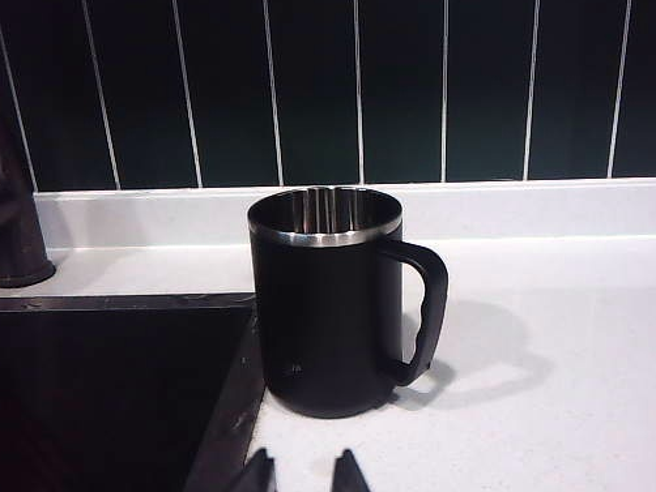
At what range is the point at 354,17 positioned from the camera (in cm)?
51.0

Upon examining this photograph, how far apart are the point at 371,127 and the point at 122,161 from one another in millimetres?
236

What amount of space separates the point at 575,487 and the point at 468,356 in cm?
11.8

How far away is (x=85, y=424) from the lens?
1.609ft

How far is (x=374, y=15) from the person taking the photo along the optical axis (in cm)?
50.9

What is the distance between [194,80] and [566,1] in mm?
330

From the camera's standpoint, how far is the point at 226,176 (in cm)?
56.9

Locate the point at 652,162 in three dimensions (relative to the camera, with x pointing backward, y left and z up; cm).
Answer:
(-54.0, -30.3, 7.8)

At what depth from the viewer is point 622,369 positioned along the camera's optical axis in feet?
1.17

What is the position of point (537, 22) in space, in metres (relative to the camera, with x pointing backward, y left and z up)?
(-0.503, -0.181, 0.192)

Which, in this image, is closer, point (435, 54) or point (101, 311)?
point (101, 311)

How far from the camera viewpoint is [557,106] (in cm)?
52.7

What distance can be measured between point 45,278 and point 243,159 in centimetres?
20.0

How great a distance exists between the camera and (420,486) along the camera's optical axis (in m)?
0.28

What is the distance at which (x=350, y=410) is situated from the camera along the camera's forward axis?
12.87 inches

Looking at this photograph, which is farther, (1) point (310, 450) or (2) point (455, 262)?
(2) point (455, 262)

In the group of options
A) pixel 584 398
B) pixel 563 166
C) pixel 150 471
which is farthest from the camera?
pixel 563 166

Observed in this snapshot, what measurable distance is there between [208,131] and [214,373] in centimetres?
22.4

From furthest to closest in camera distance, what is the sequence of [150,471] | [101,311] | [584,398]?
[150,471]
[101,311]
[584,398]

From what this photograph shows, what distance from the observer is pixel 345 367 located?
0.32 metres

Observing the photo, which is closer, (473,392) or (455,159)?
(473,392)

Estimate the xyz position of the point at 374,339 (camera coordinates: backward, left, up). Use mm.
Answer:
(-321, -25, -51)

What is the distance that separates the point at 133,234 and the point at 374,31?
11.60 inches
